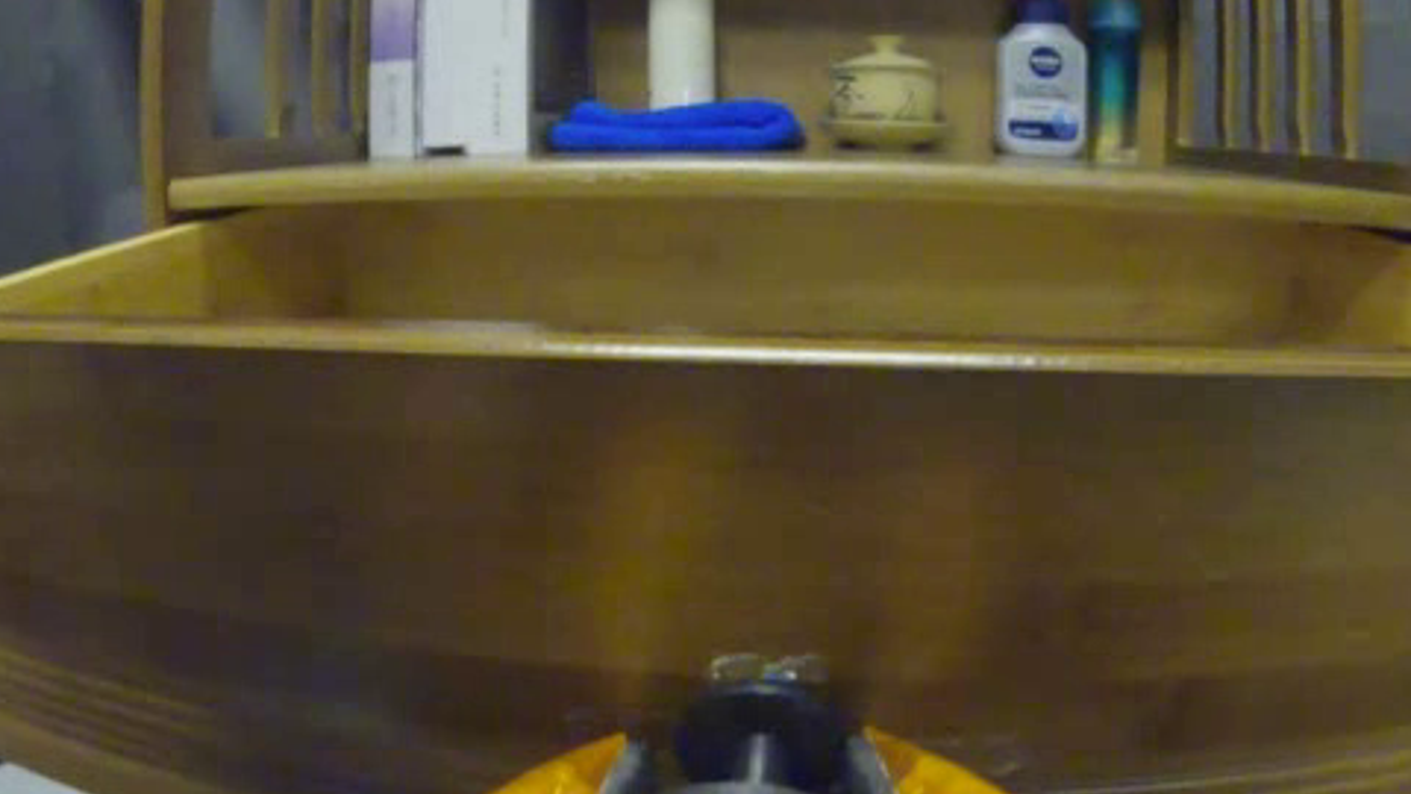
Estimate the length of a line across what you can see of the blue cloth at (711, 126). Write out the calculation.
Actual size ≈ 14.1 cm
Endpoints: (554, 126), (801, 126)
Size in the image = 801 - 554 = 247 px
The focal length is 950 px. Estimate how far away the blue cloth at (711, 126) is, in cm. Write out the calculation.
Distance = focal length × actual size / size in the image = 950 × 14.1 / 247 = 54.2 cm
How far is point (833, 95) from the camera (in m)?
0.599
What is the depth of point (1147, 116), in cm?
62.8
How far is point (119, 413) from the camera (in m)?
0.140
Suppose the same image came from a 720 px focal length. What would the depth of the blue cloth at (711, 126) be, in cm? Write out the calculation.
Distance = focal length × actual size / size in the image = 720 × 14.1 / 247 = 41.1 cm
